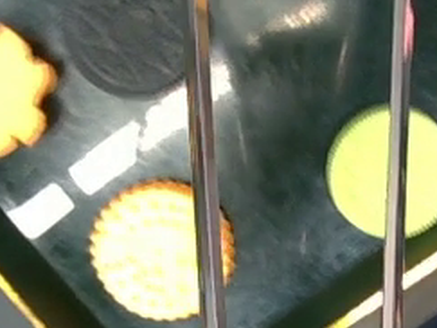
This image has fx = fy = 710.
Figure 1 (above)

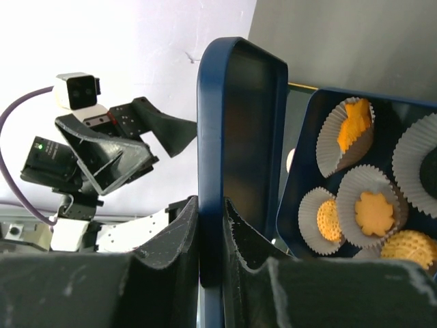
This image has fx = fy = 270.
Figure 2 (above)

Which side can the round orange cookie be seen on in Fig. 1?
Left
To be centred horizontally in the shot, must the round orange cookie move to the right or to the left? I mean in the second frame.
Left
